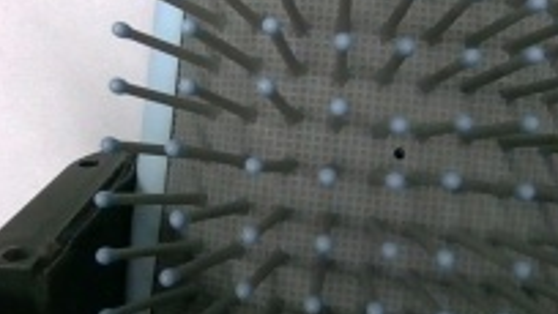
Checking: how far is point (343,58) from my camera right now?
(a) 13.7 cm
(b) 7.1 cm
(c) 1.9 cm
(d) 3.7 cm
b
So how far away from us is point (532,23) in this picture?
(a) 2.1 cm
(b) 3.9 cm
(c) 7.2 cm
c
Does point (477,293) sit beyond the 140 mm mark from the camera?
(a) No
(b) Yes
a
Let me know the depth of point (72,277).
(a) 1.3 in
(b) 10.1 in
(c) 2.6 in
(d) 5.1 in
c
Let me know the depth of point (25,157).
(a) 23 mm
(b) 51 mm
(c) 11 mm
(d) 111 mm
d
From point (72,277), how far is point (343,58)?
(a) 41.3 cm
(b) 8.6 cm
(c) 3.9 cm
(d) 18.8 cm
c
